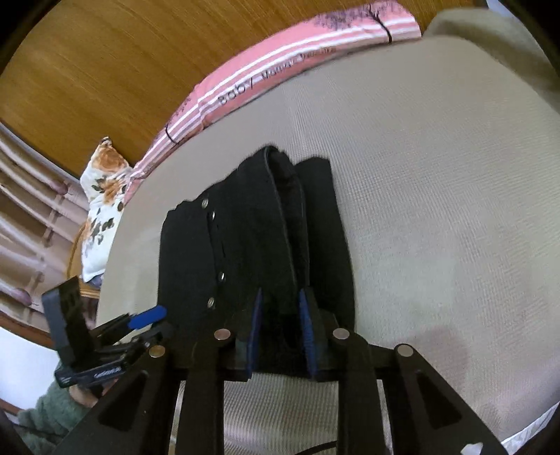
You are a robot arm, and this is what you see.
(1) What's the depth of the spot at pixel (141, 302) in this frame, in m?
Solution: 0.329 meters.
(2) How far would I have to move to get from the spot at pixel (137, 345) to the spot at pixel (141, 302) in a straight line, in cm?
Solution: 20.2 centimeters.
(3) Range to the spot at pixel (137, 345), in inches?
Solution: 6.4 inches.
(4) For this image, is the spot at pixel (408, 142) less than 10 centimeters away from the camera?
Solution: No.
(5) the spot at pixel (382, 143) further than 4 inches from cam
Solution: Yes.
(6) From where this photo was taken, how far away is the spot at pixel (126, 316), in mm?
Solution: 219 millimeters.
